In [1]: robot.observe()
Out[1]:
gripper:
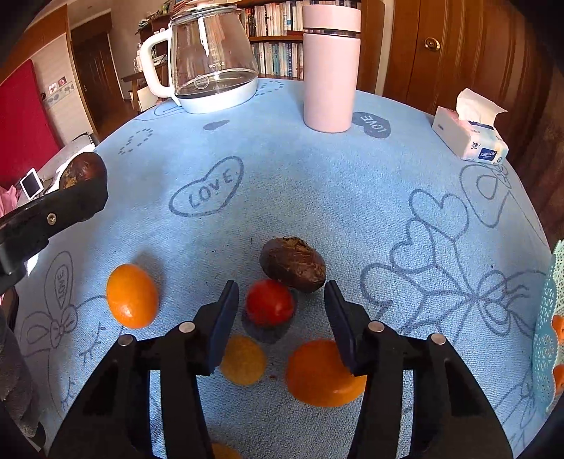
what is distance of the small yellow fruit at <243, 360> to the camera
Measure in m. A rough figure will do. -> Roughly 0.09m
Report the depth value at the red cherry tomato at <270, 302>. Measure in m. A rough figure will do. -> Roughly 0.11m
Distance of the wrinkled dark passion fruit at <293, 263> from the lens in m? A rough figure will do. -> Roughly 0.11m
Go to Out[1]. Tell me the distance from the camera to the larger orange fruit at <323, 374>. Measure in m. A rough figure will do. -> Roughly 0.08m
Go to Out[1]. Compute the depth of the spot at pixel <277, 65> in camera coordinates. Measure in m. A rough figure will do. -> Roughly 0.95m
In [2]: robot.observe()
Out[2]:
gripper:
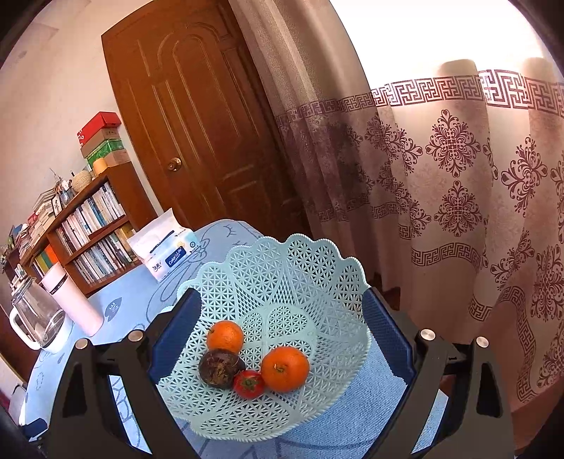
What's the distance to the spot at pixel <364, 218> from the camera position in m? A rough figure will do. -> Roughly 0.81m
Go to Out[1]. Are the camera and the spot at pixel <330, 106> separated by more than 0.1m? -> Yes
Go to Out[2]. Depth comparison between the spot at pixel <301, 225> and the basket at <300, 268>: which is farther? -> The spot at pixel <301, 225>
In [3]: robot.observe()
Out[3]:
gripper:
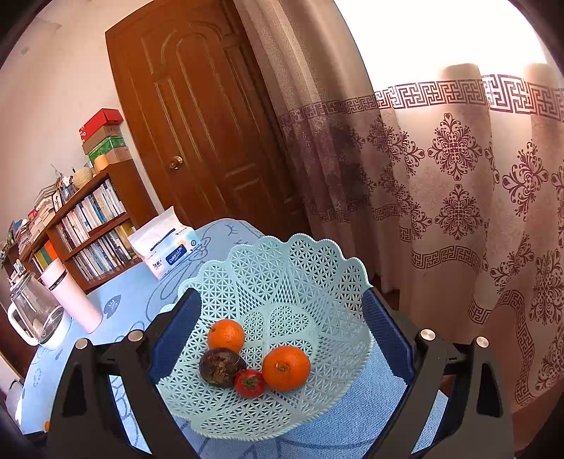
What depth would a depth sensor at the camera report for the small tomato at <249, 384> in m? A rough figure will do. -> Roughly 0.14m
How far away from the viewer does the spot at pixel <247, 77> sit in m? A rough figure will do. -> Roughly 0.91m
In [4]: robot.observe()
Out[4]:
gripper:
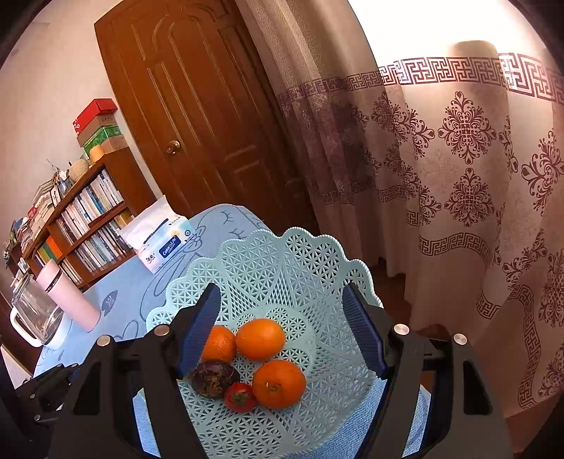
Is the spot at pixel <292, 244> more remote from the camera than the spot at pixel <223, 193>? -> No
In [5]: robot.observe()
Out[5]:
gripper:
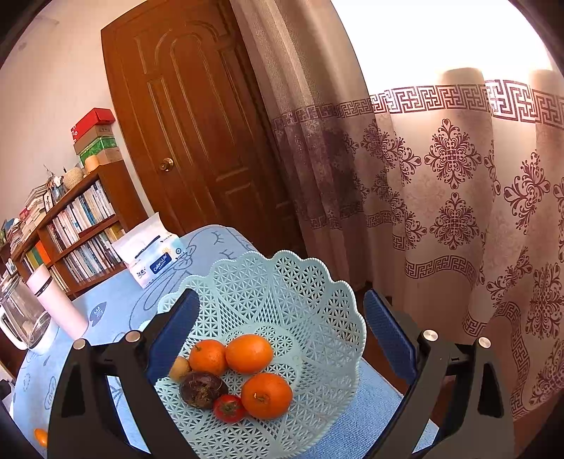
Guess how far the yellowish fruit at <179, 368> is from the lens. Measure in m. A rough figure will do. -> Roughly 0.15m
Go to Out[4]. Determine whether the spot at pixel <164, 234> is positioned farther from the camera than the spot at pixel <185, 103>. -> No
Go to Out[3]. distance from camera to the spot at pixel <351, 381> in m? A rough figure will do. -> Roughly 0.10m
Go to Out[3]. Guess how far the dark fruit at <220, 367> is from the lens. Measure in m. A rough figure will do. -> Roughly 0.15m
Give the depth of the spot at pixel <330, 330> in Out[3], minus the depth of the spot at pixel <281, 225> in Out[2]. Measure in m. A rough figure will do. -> -1.08m
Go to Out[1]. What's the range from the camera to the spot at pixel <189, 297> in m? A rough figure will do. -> Roughly 0.13m
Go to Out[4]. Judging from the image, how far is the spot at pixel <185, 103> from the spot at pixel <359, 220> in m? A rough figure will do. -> Roughly 1.00m
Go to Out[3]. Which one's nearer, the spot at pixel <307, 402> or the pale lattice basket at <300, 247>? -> The spot at pixel <307, 402>
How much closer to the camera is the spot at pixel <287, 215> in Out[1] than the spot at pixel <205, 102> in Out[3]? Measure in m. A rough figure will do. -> 0.77m
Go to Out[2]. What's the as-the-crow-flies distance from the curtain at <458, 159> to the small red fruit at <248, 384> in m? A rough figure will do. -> Roughly 0.52m
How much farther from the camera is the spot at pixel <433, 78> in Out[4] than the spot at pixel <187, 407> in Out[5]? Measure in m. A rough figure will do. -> 0.10m
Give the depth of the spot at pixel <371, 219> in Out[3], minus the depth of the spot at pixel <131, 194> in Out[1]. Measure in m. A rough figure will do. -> 0.60m
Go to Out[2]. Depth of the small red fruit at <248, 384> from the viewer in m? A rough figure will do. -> Roughly 0.14m
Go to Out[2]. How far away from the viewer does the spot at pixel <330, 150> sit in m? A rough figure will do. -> Roughly 0.68m
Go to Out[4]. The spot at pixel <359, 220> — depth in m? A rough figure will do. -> Roughly 0.80m
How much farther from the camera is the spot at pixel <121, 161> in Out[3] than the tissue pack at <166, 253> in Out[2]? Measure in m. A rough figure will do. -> 0.47m
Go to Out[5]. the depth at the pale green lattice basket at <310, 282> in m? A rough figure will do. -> Roughly 0.20m
